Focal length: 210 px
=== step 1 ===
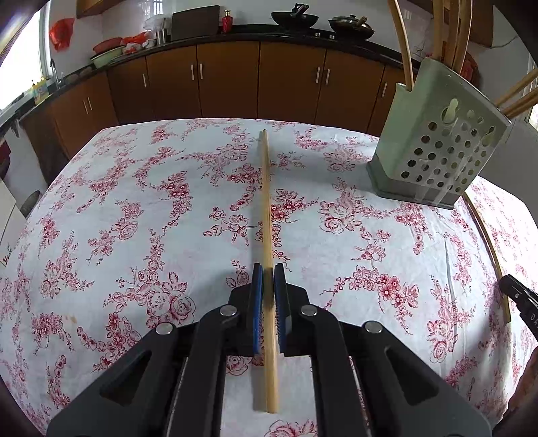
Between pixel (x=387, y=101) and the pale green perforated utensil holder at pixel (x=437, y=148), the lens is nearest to the pale green perforated utensil holder at pixel (x=437, y=148).
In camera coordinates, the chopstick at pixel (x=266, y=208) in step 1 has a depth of 15.9 cm.
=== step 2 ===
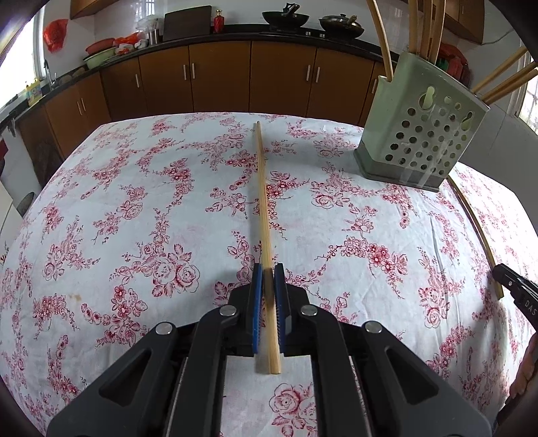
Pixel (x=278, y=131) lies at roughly 24.2 cm from the camera.
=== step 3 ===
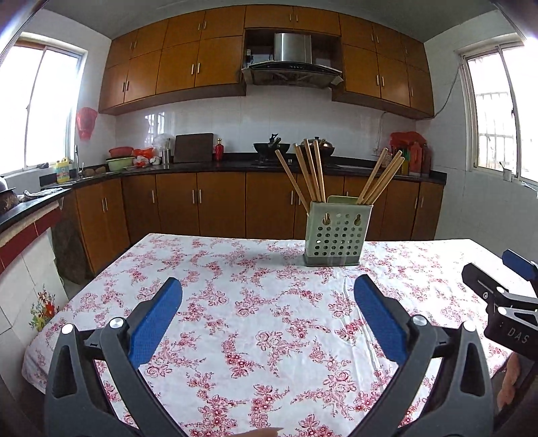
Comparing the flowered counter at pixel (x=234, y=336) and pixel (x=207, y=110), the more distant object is pixel (x=207, y=110).
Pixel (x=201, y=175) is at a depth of 147.1 cm.
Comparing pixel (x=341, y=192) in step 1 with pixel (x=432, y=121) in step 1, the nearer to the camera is pixel (x=432, y=121) in step 1.
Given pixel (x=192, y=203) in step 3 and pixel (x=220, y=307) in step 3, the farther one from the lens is pixel (x=192, y=203) in step 3.
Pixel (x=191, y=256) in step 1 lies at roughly 13.2 cm from the camera.
